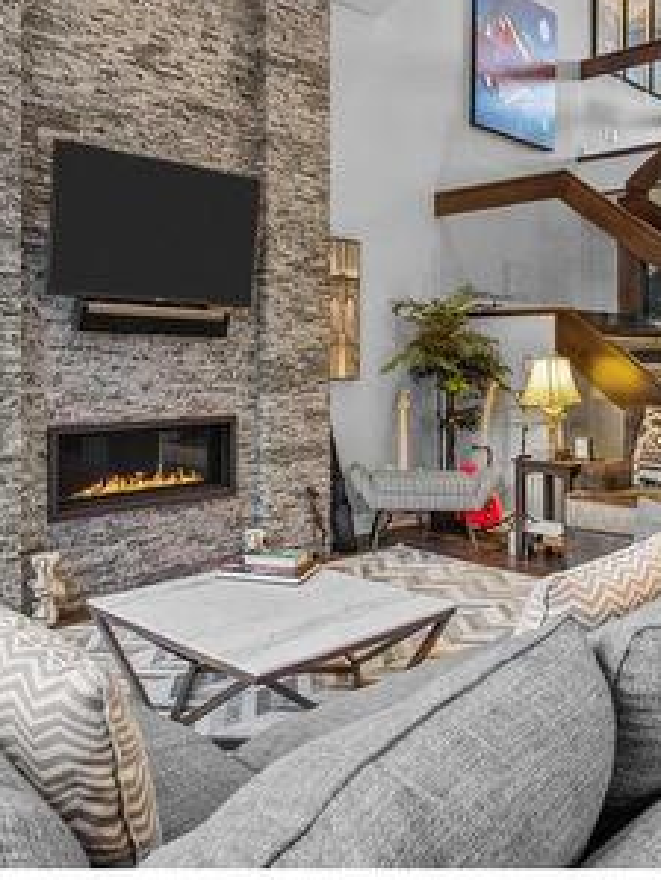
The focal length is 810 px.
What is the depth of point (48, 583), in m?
3.729
